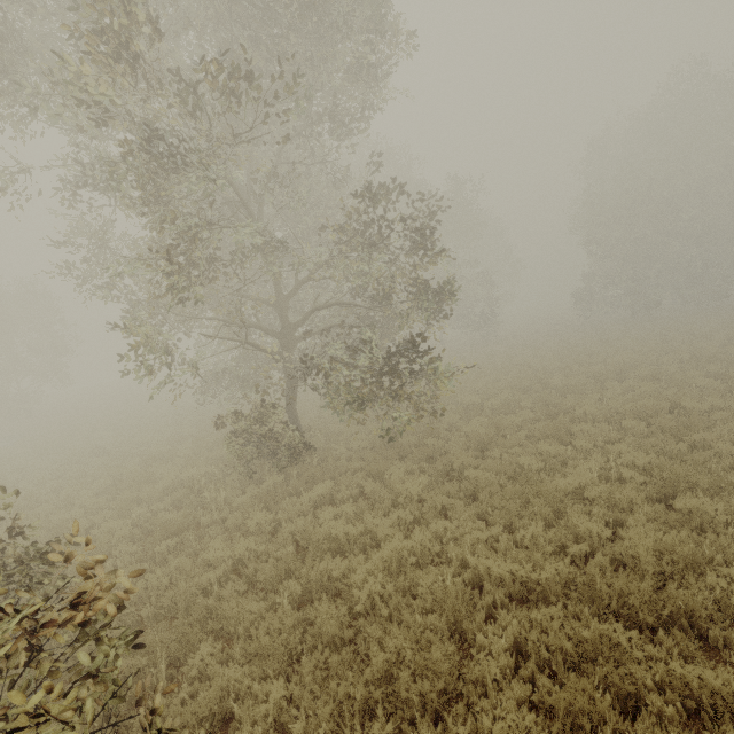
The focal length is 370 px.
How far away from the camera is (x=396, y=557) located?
249 inches

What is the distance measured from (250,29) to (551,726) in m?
14.2

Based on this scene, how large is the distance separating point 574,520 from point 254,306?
8744mm

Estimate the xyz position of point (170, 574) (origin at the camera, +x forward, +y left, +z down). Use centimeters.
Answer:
(734, 393, 414)

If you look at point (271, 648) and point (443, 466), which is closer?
point (271, 648)

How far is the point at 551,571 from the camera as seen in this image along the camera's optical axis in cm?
534

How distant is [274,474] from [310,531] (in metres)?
3.60

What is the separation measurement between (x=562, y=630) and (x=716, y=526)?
150 inches

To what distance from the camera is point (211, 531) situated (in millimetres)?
8734

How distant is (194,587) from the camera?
6.34 metres

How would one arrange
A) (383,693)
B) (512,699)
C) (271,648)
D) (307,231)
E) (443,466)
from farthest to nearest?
(307,231)
(443,466)
(271,648)
(383,693)
(512,699)

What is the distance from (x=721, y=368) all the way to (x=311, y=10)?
1845 cm

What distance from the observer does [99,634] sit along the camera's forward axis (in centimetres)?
368

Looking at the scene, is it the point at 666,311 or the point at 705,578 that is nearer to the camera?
the point at 705,578

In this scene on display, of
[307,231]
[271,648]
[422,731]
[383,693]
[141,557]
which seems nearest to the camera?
[422,731]

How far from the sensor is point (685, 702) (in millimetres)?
3857

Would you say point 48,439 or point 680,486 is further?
point 48,439

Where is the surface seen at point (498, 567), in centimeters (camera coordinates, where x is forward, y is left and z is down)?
(571, -204, 311)

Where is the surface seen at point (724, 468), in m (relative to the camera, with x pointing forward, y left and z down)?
(7.71, -7.51, 2.13)

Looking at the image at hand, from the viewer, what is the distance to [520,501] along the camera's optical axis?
24.7 feet

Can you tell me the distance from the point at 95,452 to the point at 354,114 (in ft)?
58.2

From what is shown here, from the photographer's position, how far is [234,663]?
5.21 m
